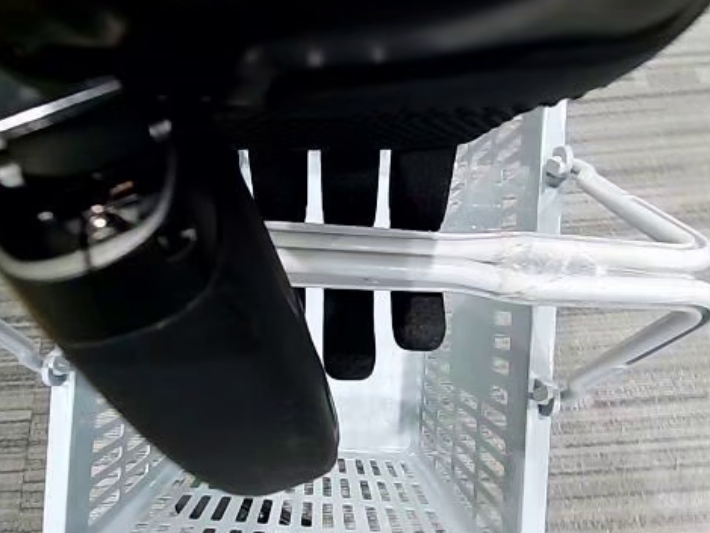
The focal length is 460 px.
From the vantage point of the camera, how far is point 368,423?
48.2cm

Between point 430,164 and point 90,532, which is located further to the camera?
point 90,532

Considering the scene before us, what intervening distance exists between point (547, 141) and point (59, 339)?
256 mm

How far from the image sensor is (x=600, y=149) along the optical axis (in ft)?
2.529

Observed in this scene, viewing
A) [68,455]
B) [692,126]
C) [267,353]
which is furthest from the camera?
[692,126]

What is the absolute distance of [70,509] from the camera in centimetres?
24.7

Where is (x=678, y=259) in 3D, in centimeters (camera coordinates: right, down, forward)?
(8.4, -0.2, 12.7)

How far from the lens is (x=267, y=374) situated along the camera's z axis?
0.068 meters

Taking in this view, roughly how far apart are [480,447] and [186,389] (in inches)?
11.45

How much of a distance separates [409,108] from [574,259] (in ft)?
0.249

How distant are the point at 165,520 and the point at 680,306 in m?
0.318

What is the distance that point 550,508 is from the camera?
574mm

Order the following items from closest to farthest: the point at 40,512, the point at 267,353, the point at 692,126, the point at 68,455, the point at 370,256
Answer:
the point at 267,353
the point at 370,256
the point at 68,455
the point at 40,512
the point at 692,126

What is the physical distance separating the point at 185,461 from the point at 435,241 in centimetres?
6.9

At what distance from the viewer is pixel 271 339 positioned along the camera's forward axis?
6.6 centimetres

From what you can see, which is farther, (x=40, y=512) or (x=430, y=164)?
(x=40, y=512)

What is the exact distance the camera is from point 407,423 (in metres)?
0.476

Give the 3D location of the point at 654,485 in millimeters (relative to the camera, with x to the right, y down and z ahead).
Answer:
(370, 272, 585)

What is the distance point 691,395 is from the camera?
2.056ft

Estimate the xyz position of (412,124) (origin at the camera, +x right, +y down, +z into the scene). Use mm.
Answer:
(8, -21, 70)

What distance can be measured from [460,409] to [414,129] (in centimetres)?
31.9

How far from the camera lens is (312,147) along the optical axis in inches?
3.21

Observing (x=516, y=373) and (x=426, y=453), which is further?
(x=426, y=453)
